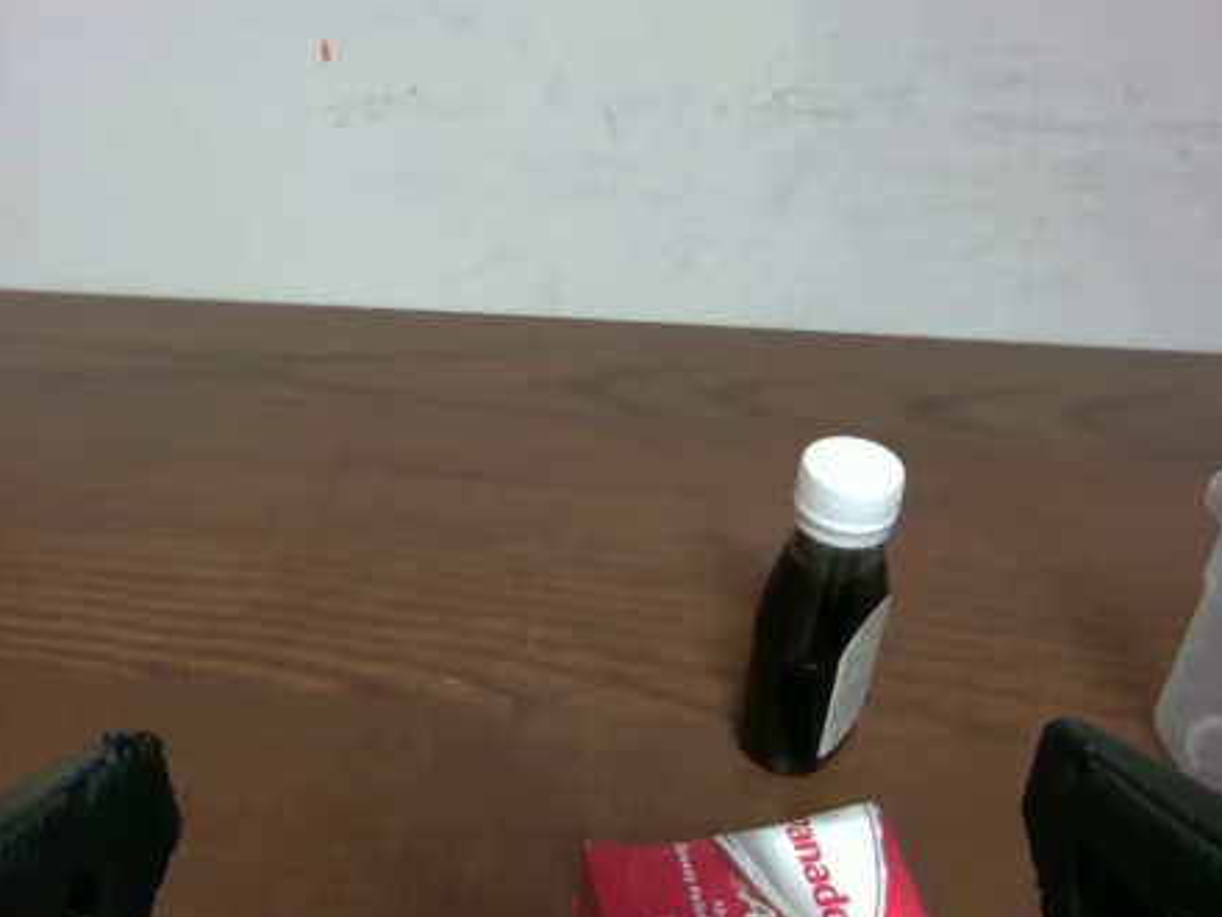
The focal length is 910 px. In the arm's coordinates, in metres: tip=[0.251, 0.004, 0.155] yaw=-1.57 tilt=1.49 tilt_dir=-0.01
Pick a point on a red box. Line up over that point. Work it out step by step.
Red box: pixel (762, 890)
Where the gripper would land: below the picture
Error right in the picture ≈ 0.053 m
Error up in the picture ≈ 0.074 m
Picture right, in the arm's axes = (cos(yaw), sin(yaw)) = (cos(-1.57), sin(-1.57)) = (0.001, -1.000)
Picture up, in the arm's axes = (-sin(yaw), cos(yaw)) = (1.000, 0.001)
Move = error right × picture right + error up × picture up = 0.053 × (0.001, -1.000) + 0.074 × (1.000, 0.001) = (0.074, -0.053) m
Target = tip + move = (0.251, 0.004) + (0.074, -0.053) = (0.325, -0.049) m
Distance to move = √(0.074² + (-0.053)²) = 0.091 m
Lined up before the move (within 0.02 m)? 0.091 ≥ 0.02, so no
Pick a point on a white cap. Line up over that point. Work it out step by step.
White cap: pixel (851, 490)
Where the gripper would land: below the picture
Error right in the picture ≈ 0.079 m
Error up in the picture ≈ 0.147 m
Picture right, in the arm's axes = (cos(yaw), sin(yaw)) = (cos(-1.57), sin(-1.57)) = (0.001, -1.000)
Picture up, in the arm's axes = (-sin(yaw), cos(yaw)) = (1.000, 0.001)
Move = error right × picture right + error up × picture up = 0.079 × (0.001, -1.000) + 0.147 × (1.000, 0.001) = (0.147, -0.079) m
Target = tip + move = (0.251, 0.004) + (0.147, -0.079) = (0.398, -0.075) m
Distance to move = √(0.147² + (-0.079)²) = 0.167 m
Lined up before the move (within 0.02 m)? 0.167 ≥ 0.02, so no
